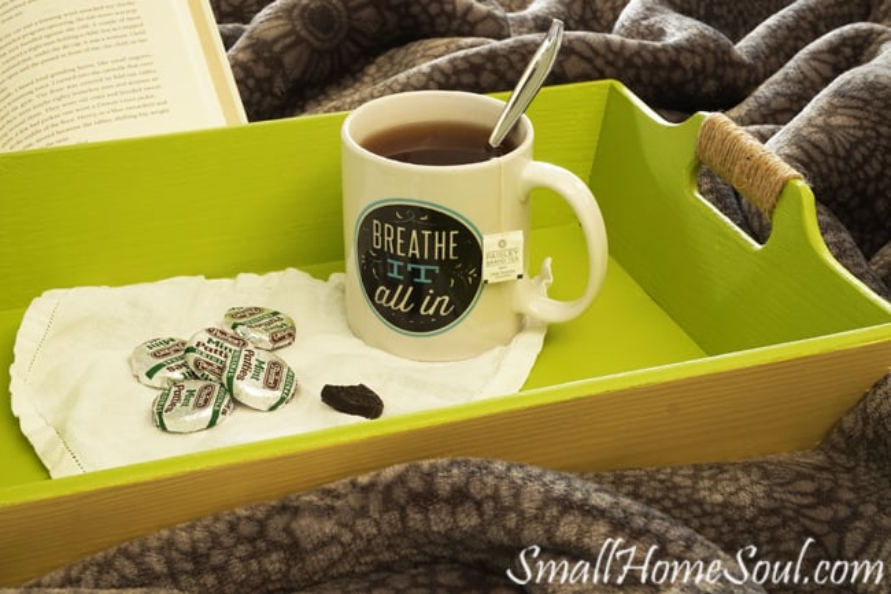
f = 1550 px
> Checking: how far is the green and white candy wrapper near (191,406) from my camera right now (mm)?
701 millimeters
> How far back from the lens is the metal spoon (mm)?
724 millimeters
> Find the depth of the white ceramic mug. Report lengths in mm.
709 millimeters
